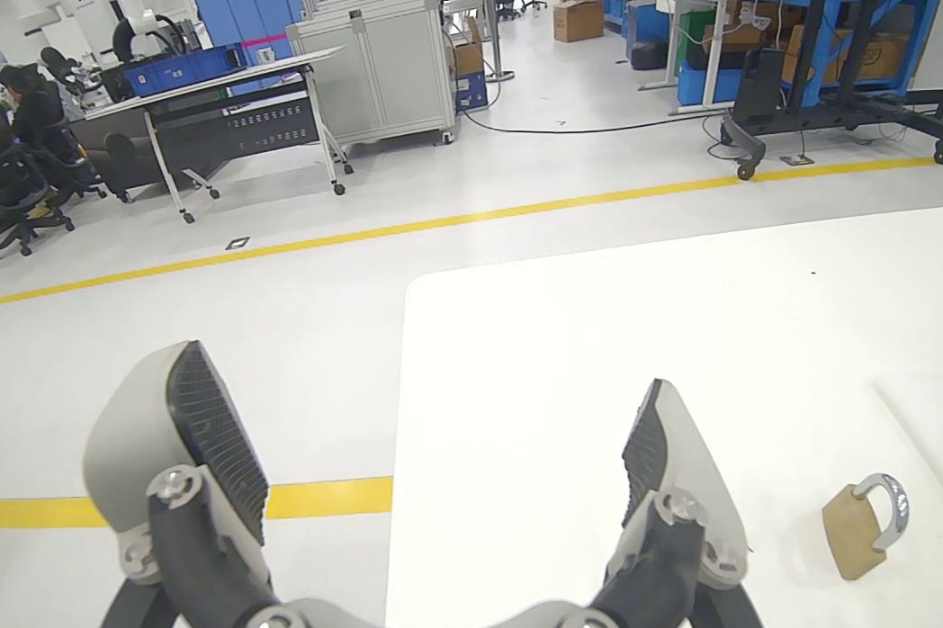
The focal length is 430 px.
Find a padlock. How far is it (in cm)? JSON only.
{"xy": [856, 539], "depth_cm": 22.3}
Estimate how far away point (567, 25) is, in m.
5.265
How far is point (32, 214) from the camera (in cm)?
341.8
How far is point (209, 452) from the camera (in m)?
0.095
